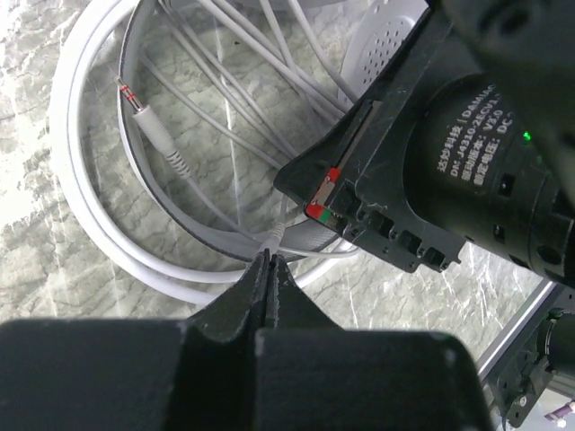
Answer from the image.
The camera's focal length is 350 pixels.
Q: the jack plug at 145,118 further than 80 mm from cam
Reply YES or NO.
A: YES.
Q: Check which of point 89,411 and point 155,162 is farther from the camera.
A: I'd go with point 155,162.
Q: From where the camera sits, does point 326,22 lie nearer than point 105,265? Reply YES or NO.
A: NO.
